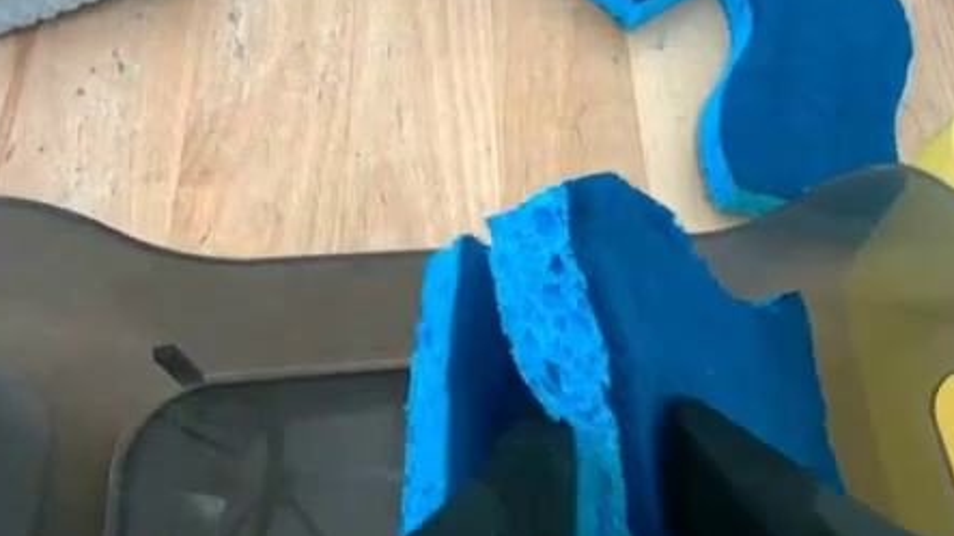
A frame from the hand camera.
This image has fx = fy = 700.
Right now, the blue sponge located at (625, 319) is 2.3 cm from the gripper tips.
